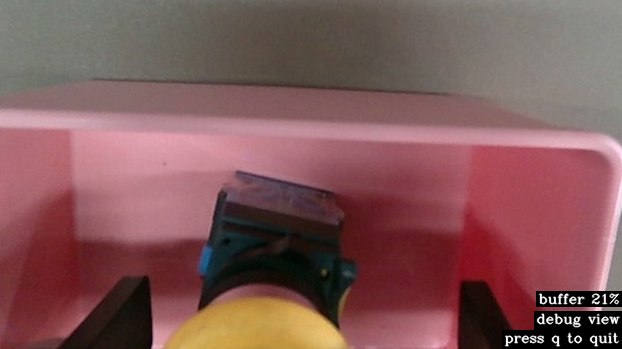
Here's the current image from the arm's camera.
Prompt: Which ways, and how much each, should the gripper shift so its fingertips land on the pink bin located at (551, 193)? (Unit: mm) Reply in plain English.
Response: In the tool frame, the pink bin located at (551, 193) is offset from the fingertips by 61 mm right, 40 mm up and 27 mm back.

